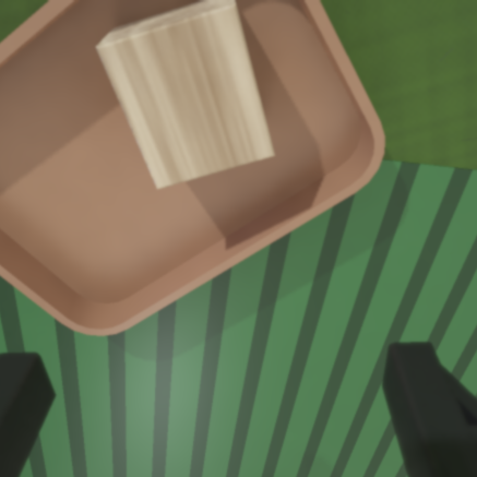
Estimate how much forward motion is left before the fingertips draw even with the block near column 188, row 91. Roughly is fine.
5 cm
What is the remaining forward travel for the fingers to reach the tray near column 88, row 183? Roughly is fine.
8 cm
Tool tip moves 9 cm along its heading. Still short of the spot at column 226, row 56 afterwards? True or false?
False
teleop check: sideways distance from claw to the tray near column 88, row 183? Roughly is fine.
Left by 5 cm
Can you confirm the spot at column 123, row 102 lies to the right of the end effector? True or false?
False
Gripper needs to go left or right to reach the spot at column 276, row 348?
Right
